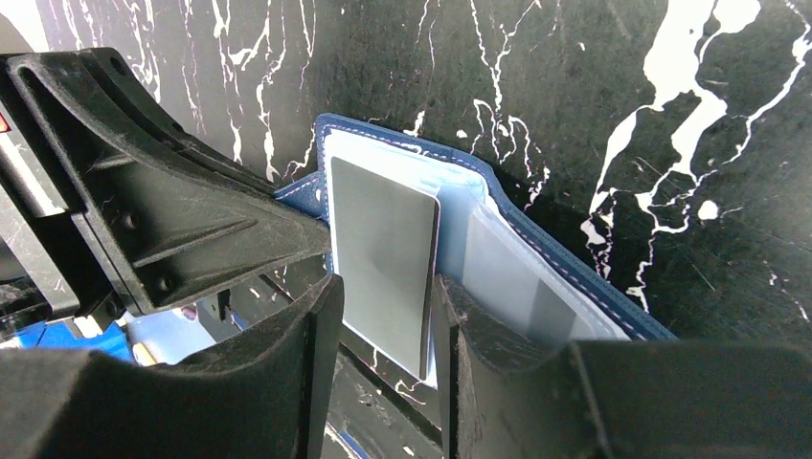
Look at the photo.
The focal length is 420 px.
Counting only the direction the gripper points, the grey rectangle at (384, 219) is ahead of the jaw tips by nineteen millimetres.
